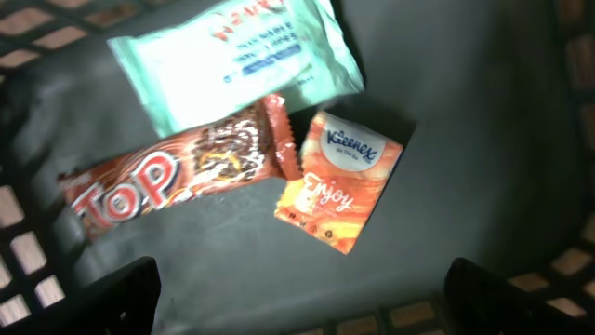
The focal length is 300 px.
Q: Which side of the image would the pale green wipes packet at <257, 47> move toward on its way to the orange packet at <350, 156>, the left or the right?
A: Right.
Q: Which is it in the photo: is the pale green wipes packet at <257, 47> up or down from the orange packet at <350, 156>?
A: Up.
